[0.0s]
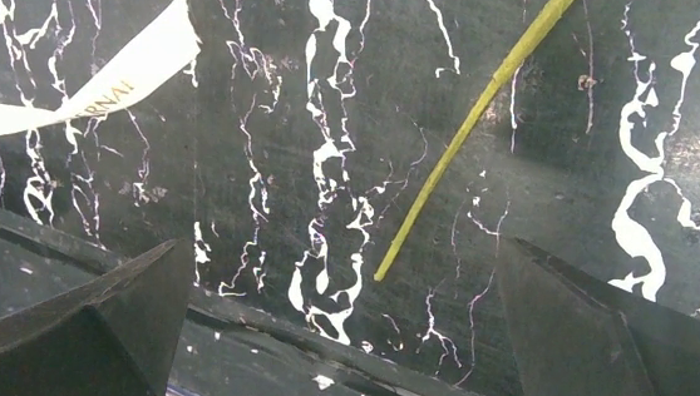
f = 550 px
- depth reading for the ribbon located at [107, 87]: 29 cm.
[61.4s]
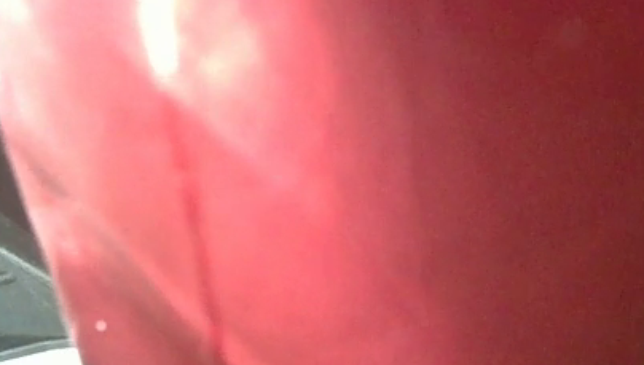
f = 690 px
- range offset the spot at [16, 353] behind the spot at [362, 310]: 14 cm.
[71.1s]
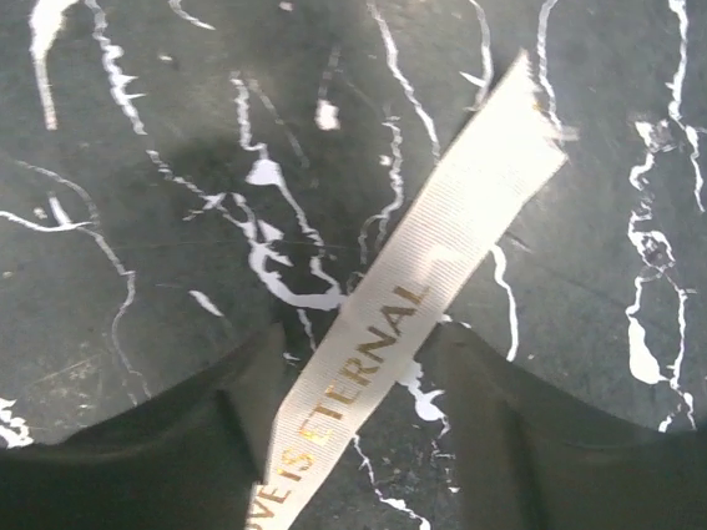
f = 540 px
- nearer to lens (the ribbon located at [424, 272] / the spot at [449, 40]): The spot at [449, 40].
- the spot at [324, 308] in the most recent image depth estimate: 15 cm.
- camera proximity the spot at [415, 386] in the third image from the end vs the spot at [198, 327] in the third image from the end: The spot at [415, 386] in the third image from the end.
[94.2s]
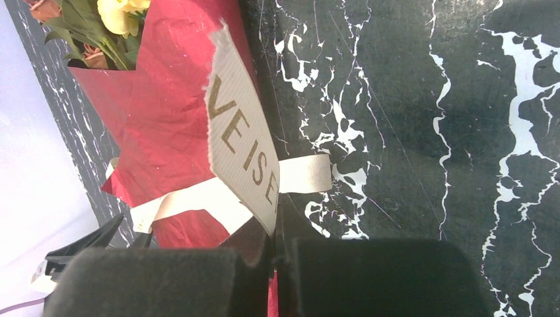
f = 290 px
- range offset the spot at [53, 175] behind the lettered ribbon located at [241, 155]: 57 cm.
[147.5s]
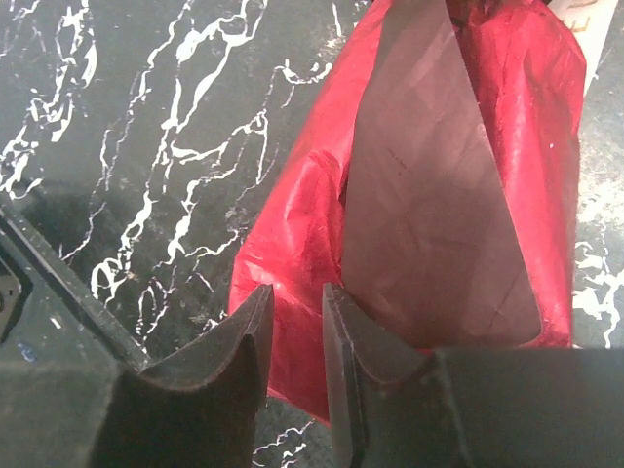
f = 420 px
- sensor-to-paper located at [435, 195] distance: 11 cm.
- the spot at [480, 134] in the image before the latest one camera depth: 16 cm.
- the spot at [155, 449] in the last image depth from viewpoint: 5 cm.
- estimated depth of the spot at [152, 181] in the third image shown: 13 cm.
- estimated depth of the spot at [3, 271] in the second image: 19 cm.
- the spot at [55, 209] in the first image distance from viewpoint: 36 cm.
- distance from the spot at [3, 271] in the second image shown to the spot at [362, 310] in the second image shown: 16 cm.
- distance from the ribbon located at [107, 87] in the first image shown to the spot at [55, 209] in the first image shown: 11 cm.
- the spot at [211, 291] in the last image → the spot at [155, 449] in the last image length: 22 cm.
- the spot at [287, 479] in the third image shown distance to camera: 17 cm.
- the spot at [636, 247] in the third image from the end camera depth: 15 cm.
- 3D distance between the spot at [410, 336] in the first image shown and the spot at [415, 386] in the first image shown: 3 cm.
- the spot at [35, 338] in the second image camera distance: 19 cm.
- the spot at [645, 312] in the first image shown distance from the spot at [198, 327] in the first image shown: 30 cm.
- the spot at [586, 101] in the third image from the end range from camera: 14 cm.
